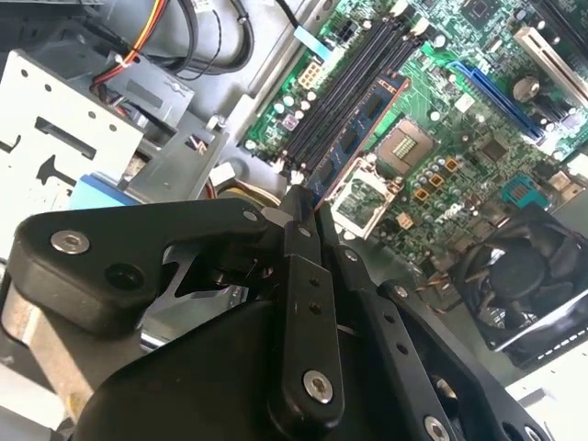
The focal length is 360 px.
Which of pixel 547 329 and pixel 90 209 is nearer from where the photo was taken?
pixel 90 209

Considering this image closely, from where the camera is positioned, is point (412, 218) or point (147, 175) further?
point (412, 218)

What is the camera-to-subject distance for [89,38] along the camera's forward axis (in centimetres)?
24.8

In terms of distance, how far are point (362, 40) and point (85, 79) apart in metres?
0.205

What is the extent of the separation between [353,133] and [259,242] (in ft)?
0.215

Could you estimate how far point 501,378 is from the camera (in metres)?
0.256

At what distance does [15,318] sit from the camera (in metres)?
0.069

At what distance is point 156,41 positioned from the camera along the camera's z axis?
290 millimetres

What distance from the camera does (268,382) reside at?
0.217ft

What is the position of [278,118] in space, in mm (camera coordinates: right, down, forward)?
(-12, -87, 311)

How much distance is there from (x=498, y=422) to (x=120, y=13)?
0.337 meters

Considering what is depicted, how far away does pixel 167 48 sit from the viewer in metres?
0.293

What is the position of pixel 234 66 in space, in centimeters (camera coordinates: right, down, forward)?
(-4.8, -12.6, 29.6)

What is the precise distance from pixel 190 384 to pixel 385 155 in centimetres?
29.4

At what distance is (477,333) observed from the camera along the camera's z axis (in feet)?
0.977

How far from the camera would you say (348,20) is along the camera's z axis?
0.268 metres

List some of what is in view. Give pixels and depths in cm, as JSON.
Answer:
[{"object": "processor socket", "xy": [359, 197], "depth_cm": 34.8}, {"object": "black fan", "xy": [524, 276], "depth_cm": 26.5}, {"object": "ram", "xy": [363, 125], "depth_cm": 14.2}]

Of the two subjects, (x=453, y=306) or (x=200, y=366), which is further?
(x=453, y=306)
